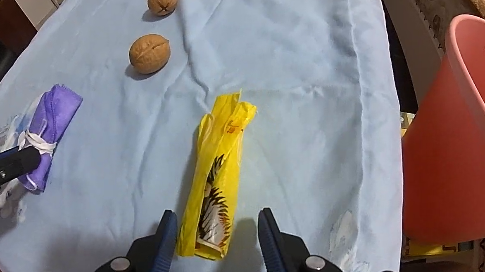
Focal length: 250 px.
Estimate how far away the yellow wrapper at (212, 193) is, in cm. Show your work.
Real size ≈ 9.6 cm
Edge pixels: (200, 257), (232, 93)
Size in pixels = √((232 − 200)² + (257 − 93)²) = 167 px
Depth = focal length × real size / size in pixels = 250 × 9.6 / 167 = 14.4 cm
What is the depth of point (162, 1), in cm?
23.4
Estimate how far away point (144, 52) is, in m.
0.191
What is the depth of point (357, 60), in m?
0.165
